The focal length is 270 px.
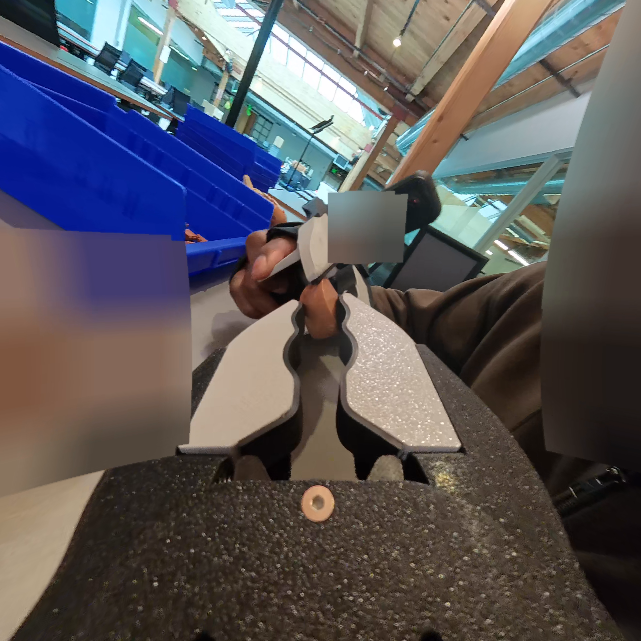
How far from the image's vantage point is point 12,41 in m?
1.329

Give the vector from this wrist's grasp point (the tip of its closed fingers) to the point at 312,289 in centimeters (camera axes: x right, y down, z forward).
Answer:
(-0.3, -0.6, -0.7)

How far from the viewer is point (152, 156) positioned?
1.322 ft

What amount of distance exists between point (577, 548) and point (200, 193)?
1.813 ft

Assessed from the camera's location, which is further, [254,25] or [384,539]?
[254,25]

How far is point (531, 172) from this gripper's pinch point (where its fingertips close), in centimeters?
520.5

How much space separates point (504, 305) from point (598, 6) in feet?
8.474

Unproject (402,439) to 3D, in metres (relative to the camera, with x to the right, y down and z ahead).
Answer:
(0.020, 0.029, 0.065)

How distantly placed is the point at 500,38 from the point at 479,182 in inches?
159.78

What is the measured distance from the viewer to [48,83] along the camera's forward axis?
1.055ft

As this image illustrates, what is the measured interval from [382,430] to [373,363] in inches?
0.95

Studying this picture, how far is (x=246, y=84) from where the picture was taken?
1322 mm

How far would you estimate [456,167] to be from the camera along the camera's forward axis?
4.593 meters

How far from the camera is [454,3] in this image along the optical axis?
3.112 metres

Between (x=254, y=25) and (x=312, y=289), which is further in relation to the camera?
(x=254, y=25)

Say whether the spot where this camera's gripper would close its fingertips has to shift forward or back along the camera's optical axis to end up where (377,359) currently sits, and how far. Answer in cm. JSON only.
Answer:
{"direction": "back", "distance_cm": 5.6}

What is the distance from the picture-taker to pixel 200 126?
2.918 ft

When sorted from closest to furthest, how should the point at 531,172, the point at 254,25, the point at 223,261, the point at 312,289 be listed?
the point at 312,289, the point at 223,261, the point at 531,172, the point at 254,25

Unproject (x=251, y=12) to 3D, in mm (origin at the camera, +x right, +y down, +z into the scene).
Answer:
(-1192, -5323, 4648)

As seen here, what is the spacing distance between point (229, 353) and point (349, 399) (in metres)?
0.044

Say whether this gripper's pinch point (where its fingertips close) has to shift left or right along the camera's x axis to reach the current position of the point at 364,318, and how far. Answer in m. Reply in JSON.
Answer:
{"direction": "right", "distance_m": 0.019}

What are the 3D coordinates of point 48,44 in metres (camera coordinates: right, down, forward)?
(-1.992, -2.026, 1.972)

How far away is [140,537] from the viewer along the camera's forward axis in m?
0.045

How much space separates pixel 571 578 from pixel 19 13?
362.1 centimetres

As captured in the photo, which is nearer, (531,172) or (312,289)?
(312,289)

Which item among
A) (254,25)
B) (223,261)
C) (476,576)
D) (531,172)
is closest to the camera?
(476,576)

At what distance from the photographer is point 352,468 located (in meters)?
0.214
